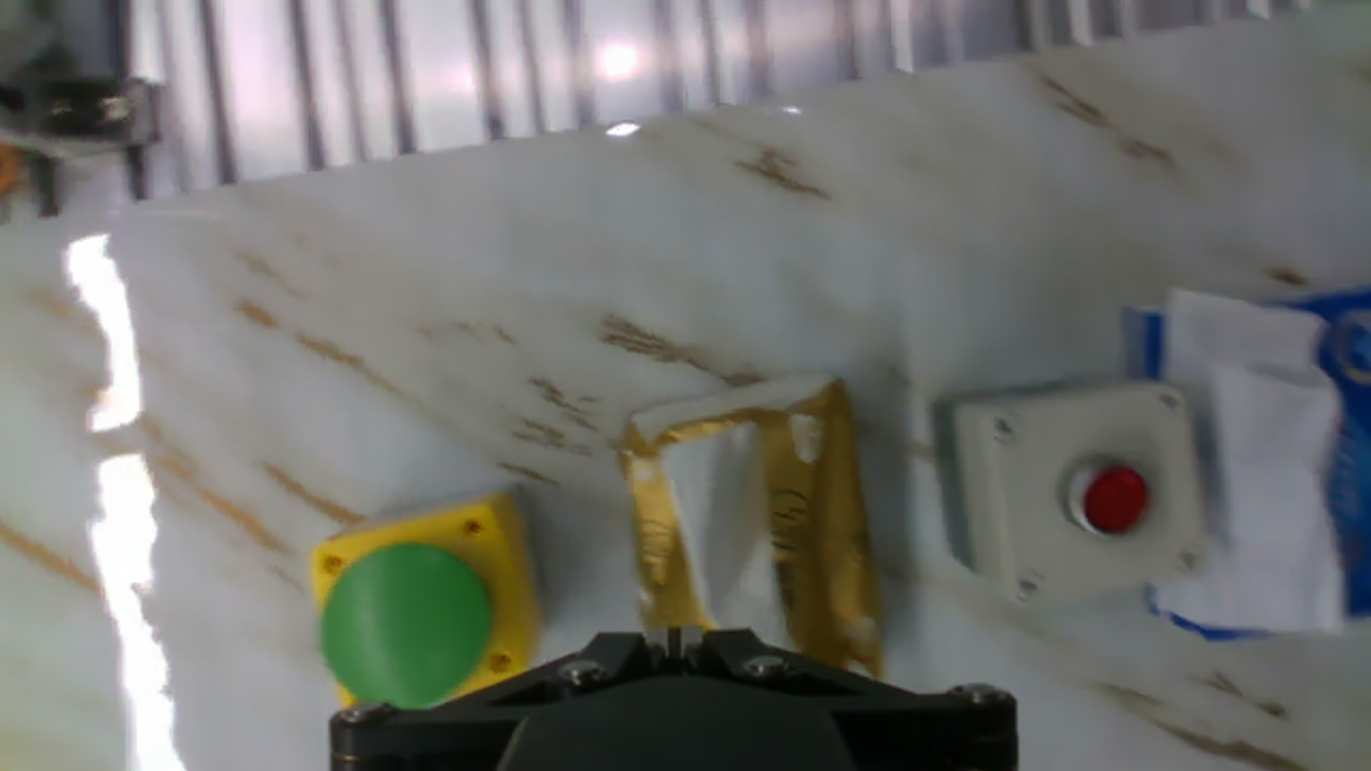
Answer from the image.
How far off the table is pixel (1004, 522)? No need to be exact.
8 centimetres.
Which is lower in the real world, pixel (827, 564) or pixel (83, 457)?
Pixel (83, 457).
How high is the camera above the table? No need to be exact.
43 centimetres.
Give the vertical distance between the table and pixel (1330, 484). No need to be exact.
6 centimetres.
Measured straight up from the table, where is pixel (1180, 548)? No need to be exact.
8 centimetres.
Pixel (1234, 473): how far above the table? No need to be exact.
6 centimetres.
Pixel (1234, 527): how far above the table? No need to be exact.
5 centimetres.
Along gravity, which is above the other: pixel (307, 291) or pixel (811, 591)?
Pixel (811, 591).
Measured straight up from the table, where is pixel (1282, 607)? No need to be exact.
6 centimetres.
